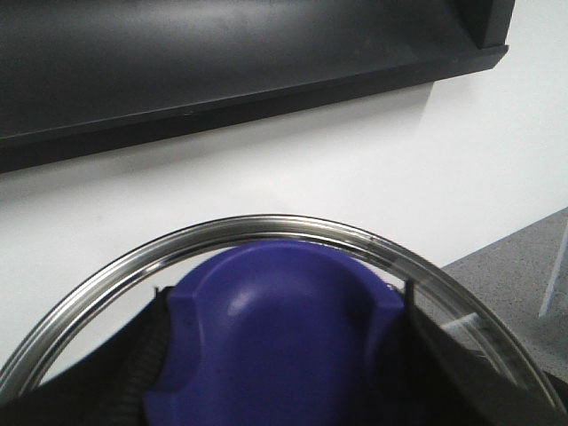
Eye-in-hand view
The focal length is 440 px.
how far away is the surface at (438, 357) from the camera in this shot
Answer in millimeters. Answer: About 80 mm
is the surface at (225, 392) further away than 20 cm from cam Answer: Nope
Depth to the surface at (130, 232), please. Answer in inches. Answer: About 14.2 in
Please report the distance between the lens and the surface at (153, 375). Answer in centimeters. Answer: About 8.1 cm
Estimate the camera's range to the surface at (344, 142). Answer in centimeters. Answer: About 44.9 cm
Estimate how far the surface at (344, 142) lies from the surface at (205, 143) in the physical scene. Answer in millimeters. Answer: About 152 mm
